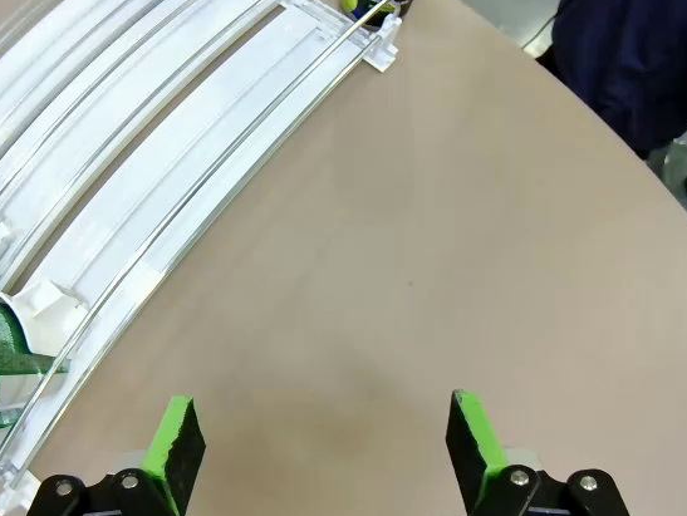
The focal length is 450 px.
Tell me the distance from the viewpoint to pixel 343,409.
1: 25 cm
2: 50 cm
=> 1
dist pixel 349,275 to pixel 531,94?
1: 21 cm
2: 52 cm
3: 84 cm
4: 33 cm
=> 1
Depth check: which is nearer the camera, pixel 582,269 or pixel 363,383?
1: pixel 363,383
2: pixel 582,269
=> 1
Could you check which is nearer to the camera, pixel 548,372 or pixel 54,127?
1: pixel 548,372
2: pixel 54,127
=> 2
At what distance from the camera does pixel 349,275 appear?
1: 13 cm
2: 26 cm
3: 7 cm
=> 2
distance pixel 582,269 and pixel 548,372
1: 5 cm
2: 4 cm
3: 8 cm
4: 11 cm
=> 3
